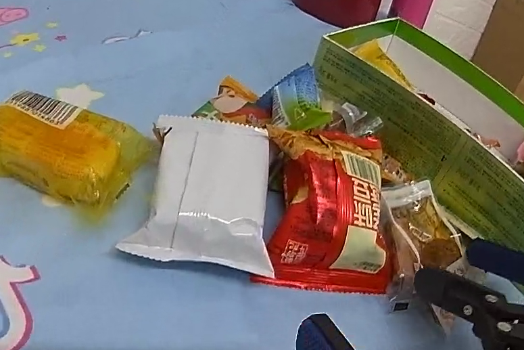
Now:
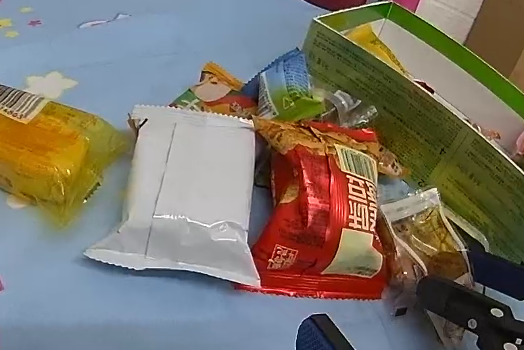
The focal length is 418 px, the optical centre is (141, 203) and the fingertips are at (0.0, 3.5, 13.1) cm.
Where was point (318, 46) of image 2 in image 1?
[327, 62]
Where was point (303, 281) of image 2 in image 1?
[313, 274]
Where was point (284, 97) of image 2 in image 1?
[295, 109]
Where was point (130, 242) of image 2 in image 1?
[157, 236]
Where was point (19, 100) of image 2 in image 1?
[55, 108]
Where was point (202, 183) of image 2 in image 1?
[222, 184]
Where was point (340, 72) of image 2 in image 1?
[348, 85]
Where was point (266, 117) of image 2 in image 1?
[279, 126]
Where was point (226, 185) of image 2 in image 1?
[243, 186]
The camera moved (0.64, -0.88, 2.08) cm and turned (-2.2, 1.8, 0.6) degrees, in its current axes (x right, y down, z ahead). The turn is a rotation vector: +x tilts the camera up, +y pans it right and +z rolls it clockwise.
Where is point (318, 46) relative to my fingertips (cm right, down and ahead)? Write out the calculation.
Same point in image 1: (327, 62)
Lens distortion: too large to triangulate
Estimated depth ≈ 27.4 cm
Right of the camera ≈ 13.1 cm
Down from the camera ≈ -11.6 cm
Offset = (right, down, depth) − fingertips = (13.1, -11.6, 27.4) − (0.0, 3.5, 13.1) = (13.1, -15.1, 14.3) cm
Between the fingers? no
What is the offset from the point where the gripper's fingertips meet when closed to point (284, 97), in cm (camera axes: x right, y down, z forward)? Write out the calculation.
Same point in image 1: (295, 109)
Lens distortion: too large to triangulate
Estimated depth ≈ 22.2 cm
Right of the camera ≈ 8.1 cm
Down from the camera ≈ -6.0 cm
Offset = (right, down, depth) − fingertips = (8.1, -6.0, 22.2) − (0.0, 3.5, 13.1) = (8.1, -9.5, 9.1) cm
Between the fingers? no
